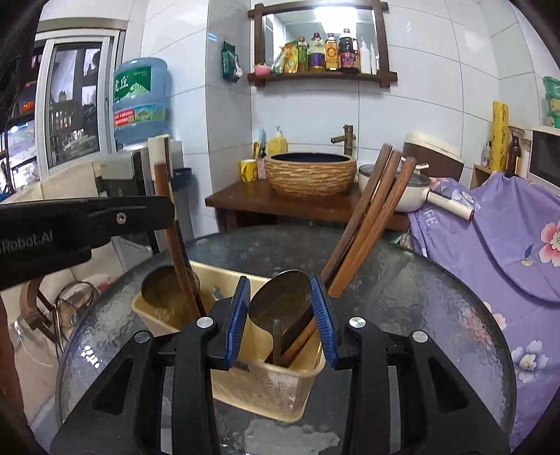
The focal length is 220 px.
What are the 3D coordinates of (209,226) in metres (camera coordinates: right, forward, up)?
(-0.341, 1.014, -0.006)

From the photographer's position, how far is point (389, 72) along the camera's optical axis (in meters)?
0.737

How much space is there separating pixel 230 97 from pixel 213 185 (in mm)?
450

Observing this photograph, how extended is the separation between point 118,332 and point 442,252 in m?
0.842

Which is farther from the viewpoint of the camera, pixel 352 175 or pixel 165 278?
pixel 352 175

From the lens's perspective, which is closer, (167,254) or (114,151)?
(167,254)

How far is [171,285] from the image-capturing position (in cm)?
14.6

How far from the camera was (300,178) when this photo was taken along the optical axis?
0.732m

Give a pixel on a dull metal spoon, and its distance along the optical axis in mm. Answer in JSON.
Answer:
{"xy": [280, 301], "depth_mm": 128}

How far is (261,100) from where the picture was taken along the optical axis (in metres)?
1.061

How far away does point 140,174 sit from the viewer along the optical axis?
68.7 centimetres

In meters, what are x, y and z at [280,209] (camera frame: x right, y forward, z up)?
(0.002, 0.771, 0.057)

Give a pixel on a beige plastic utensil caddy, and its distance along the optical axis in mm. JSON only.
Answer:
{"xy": [266, 385], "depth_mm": 113}

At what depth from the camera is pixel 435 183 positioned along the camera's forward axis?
630 millimetres

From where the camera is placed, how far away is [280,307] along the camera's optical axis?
12.7 centimetres

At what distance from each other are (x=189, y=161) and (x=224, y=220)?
12.86 inches

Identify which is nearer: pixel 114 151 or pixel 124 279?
pixel 124 279

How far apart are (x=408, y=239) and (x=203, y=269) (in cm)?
67.4

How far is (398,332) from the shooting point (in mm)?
264
